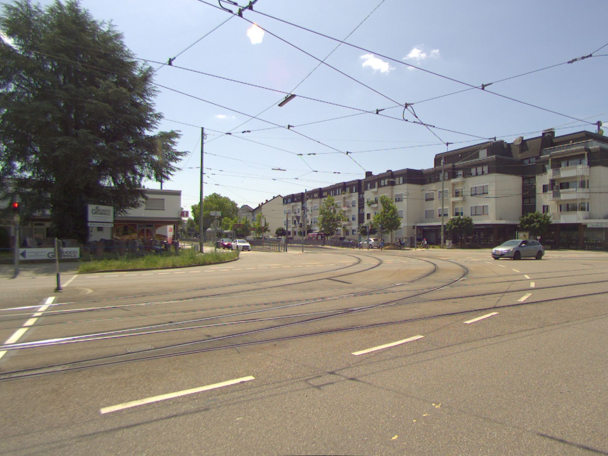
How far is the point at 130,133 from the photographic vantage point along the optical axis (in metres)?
28.7

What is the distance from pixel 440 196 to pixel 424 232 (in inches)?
506

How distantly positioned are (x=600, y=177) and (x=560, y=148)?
19.1 ft

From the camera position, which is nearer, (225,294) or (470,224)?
(225,294)

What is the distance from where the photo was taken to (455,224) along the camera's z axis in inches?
1953

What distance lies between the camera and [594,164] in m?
44.2

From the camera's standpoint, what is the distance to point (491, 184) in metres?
50.9

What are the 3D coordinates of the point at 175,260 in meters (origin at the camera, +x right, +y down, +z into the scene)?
(-7.62, 1.87, 22.76)

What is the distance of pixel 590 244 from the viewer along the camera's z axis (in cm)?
4546

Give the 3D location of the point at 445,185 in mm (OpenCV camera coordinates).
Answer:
(22240, -6399, 57345)

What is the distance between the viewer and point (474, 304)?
8323mm

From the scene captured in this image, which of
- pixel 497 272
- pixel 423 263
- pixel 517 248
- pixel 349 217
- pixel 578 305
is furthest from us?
pixel 349 217

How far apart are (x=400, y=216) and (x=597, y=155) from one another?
90.8 ft

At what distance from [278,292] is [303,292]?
2.17 feet

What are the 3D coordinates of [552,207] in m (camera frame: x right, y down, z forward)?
(33.76, -2.67, 48.97)

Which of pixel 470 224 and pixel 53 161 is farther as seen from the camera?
pixel 470 224

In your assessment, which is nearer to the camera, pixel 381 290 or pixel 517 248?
pixel 381 290

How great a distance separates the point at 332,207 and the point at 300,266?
2001 inches

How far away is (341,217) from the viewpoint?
7699 cm

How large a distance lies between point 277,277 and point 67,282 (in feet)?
22.0

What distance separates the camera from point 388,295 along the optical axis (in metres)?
9.48

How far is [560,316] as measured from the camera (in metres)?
6.81

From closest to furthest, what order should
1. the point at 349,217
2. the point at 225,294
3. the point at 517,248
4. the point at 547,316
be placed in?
the point at 547,316, the point at 225,294, the point at 517,248, the point at 349,217
